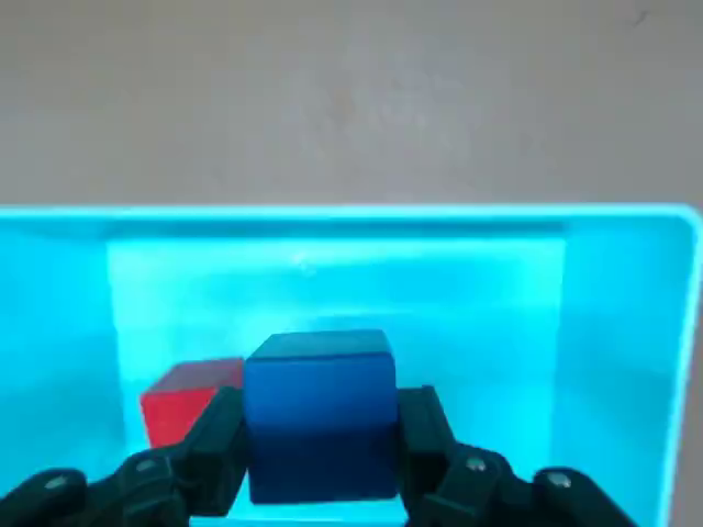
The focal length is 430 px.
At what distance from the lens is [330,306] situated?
0.920 ft

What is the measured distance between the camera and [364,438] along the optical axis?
12.1 centimetres

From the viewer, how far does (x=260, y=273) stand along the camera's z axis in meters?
0.278

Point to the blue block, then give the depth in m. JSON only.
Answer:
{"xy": [321, 417], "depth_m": 0.121}

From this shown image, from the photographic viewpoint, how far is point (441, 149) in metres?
0.264

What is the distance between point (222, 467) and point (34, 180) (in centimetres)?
26.2

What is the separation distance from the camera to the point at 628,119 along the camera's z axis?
0.261 m

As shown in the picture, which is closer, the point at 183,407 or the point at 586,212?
the point at 586,212

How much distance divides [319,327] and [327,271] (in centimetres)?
3.8

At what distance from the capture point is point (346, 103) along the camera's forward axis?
0.260 meters

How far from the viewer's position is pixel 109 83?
260 mm

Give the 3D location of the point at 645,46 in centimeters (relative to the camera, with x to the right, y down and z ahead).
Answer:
(17.5, -13.4, 25.4)

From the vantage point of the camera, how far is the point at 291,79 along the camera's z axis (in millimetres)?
258

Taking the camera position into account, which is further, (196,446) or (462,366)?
(462,366)

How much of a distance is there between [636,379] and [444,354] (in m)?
0.111

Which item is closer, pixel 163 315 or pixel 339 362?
pixel 339 362

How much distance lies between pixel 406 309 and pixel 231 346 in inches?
4.74

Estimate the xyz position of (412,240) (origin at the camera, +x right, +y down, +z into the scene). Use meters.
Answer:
(0.037, -0.017, 0.273)
